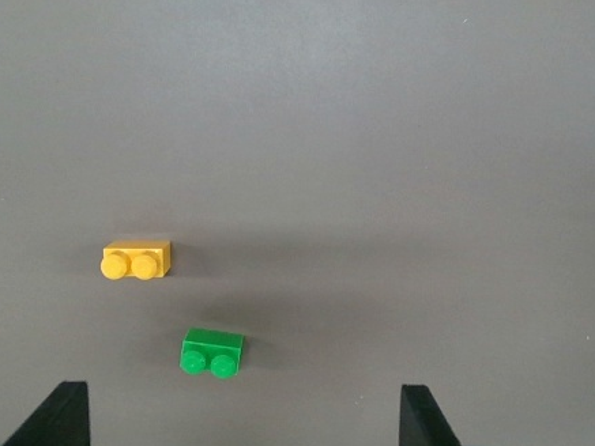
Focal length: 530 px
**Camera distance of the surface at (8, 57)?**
0.535 meters.

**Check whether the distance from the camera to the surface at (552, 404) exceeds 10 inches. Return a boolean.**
True

